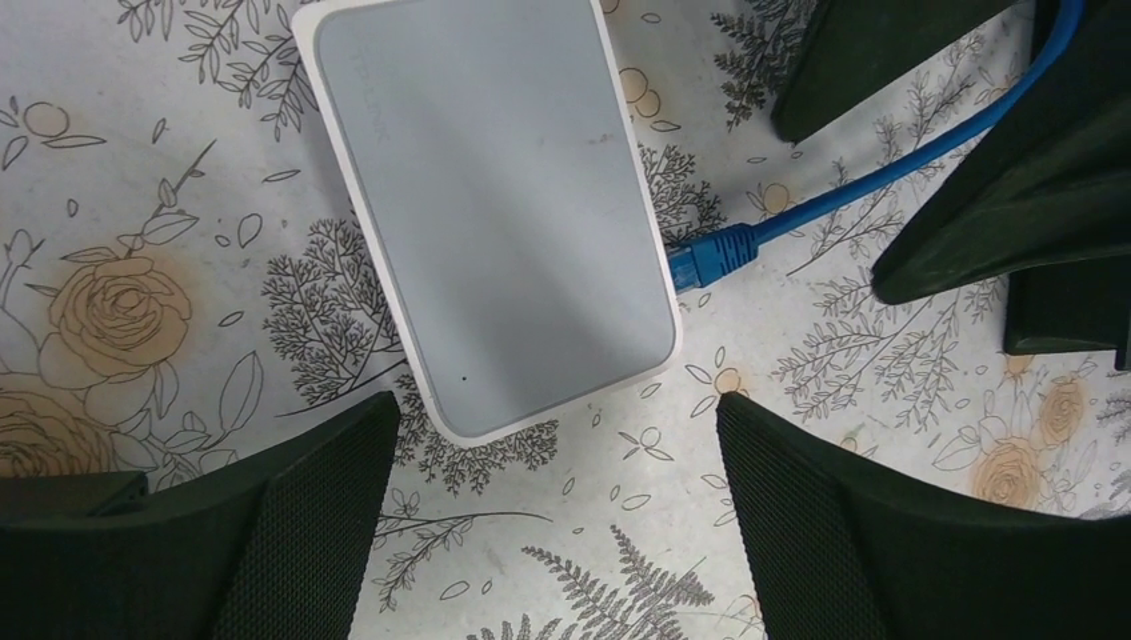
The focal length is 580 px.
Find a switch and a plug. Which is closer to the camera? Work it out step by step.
Switch: pixel (494, 200), depth ≈ 13.3 cm
Plug: pixel (707, 258), depth ≈ 16.1 cm
Compare the depths: 13.3 < 16.1
Closer: switch
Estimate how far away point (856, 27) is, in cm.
15.3
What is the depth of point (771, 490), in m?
0.112
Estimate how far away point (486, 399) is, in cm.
13.8
